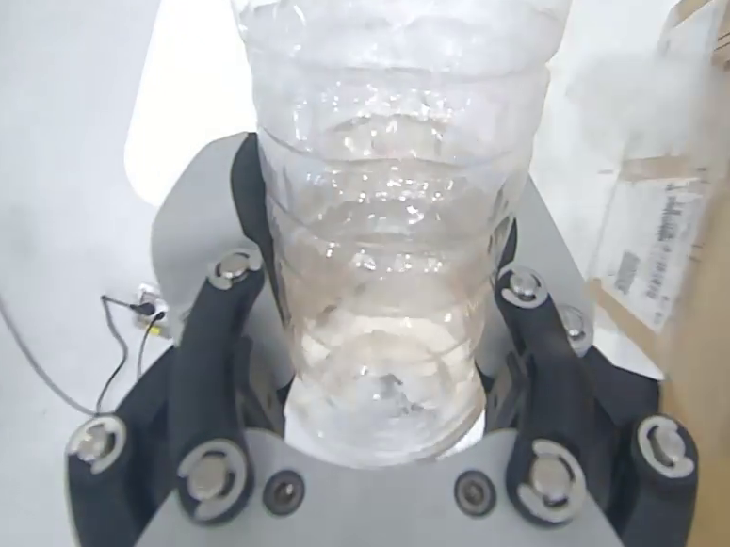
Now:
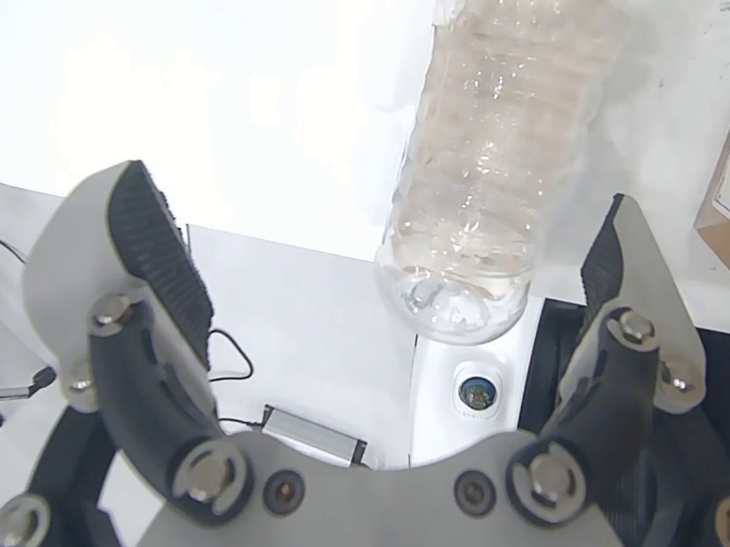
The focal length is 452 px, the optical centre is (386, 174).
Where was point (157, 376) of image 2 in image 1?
on the gripper
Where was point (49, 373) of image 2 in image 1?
out of view
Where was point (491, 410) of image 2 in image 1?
hidden
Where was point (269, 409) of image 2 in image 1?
hidden
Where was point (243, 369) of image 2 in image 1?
hidden
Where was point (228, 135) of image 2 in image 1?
hidden
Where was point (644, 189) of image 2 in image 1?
hidden
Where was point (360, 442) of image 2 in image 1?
out of view
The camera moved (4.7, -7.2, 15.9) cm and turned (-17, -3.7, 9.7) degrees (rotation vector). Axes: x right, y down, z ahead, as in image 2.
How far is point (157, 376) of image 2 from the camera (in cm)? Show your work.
Same point in image 1: it moves with the camera, so can't triangulate
Depth ~ 7.7 cm
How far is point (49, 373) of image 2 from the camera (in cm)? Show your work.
Same point in image 1: out of view, so can't triangulate
Depth ~ 131.1 cm
